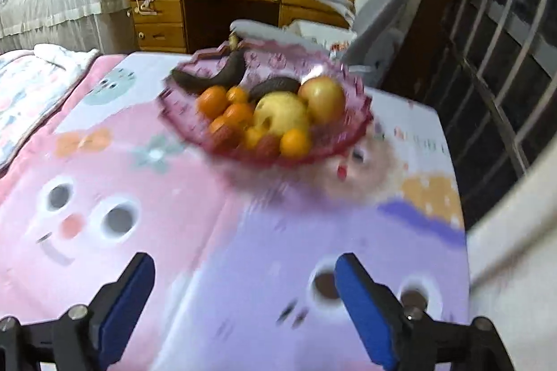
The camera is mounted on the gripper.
Width of the small orange at (212, 103) please. (in inches) Format: JSON -> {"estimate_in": 1.7}
Estimate the camera's range to the small orange at (212, 103). (in inches) Format: JSON -> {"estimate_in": 13.3}
